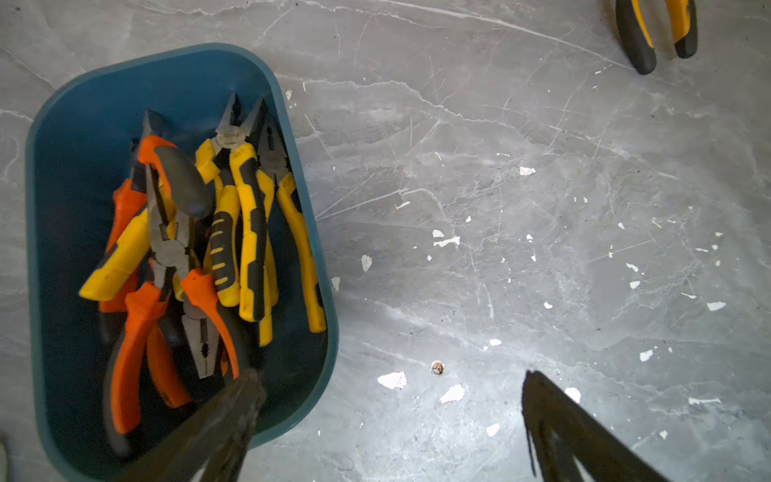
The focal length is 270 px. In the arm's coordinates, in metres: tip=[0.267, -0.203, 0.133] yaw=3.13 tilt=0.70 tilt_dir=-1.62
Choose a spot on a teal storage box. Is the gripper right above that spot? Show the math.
Teal storage box: at (86, 124)
Going straight down, the gripper lands at: (383, 338)
Offset right in the picture ≈ -0.218 m
Offset up in the picture ≈ 0.144 m
Picture right, in the arm's axes = (cos(yaw), sin(yaw)) = (cos(3.13), sin(3.13)) = (-1.000, 0.012)
Picture up, in the arm's axes = (-sin(yaw), cos(yaw)) = (-0.012, -1.000)
Move = offset right × picture right + offset up × picture up = -0.218 × (-1.000, 0.012) + 0.144 × (-0.012, -1.000) = (0.216, -0.147) m
New position = tip + move = (0.267, -0.203) + (0.216, -0.147) = (0.483, -0.350) m
Length of the move = √(0.216² + (-0.147)²) = 0.261 m
Lined up (within 0.02 m)? 0.261 ≥ 0.02, so no
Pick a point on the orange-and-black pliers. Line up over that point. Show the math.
Orange-and-black pliers: at (635, 39)
Going straight down, the gripper lands at: (383, 338)
Offset right in the picture ≈ 0.247 m
Offset up in the picture ≈ 0.261 m
Picture right, in the arm's axes = (cos(yaw), sin(yaw)) = (cos(3.13), sin(3.13)) = (-1.000, 0.012)
Picture up, in the arm's axes = (-sin(yaw), cos(yaw)) = (-0.012, -1.000)
Move = offset right × picture right + offset up × picture up = 0.247 × (-1.000, 0.012) + 0.261 × (-0.012, -1.000) = (-0.250, -0.258) m
New position = tip + move = (0.267, -0.203) + (-0.250, -0.258) = (0.017, -0.461) m
Length of the move = √((-0.250)² + (-0.258)²) = 0.359 m
Lined up before moving (within 0.02 m)? 0.359 ≥ 0.02, so no
